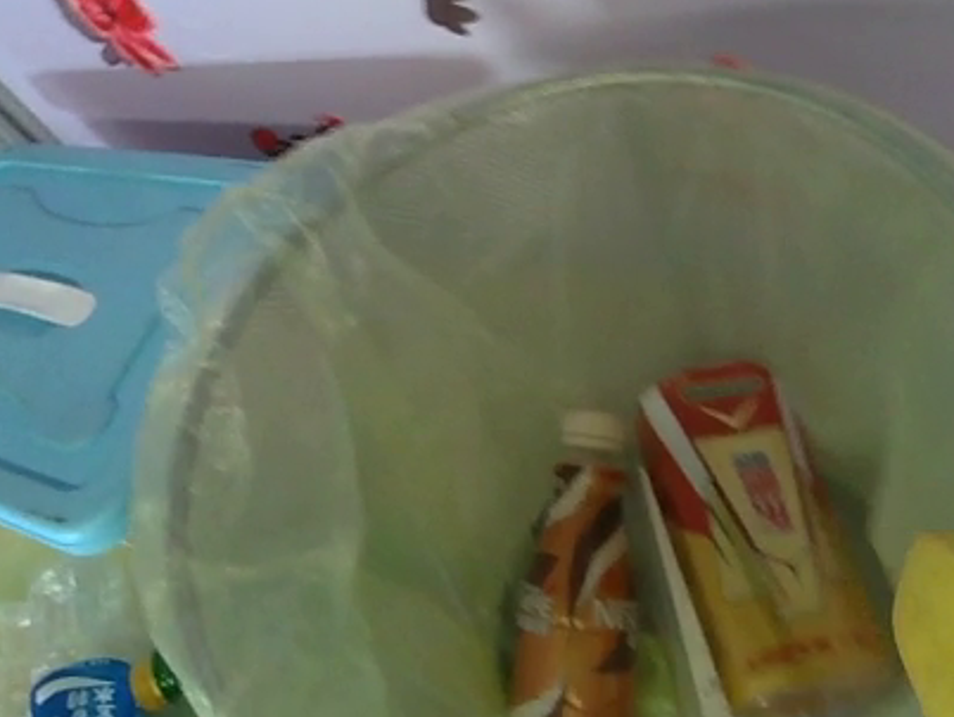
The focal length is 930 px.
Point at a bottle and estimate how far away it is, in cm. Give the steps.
Position in the image: (577, 599)
Edges: (520, 589), (634, 592)
Span in the image = √((634 − 520)² + (592 − 589)²) = 114 px
Actual span ≈ 5.6 cm
Depth = focal length × actual span ÷ span in the image = 930 × 5.6 ÷ 114 = 45.7 cm
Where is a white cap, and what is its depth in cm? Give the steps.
Position in the image: (587, 428)
Edges: (563, 430), (625, 430)
Span in the image = 625 − 563 = 62 px
Actual span ≈ 3.1 cm
Depth = focal length × actual span ÷ span in the image = 930 × 3.1 ÷ 62 = 46.5 cm
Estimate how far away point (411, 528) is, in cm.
41.9
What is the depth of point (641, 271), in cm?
40.7
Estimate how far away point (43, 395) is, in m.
0.513
